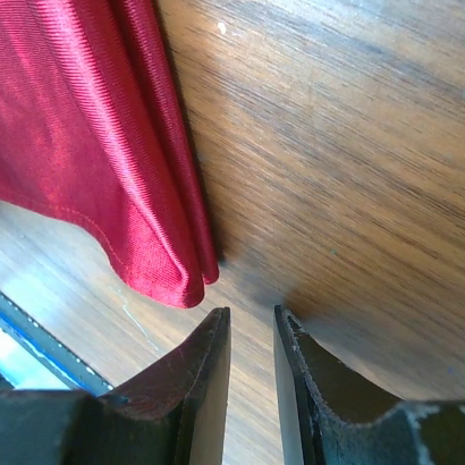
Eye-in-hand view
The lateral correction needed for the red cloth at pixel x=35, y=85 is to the left.
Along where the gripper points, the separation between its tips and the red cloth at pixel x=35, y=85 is 2.0 in.
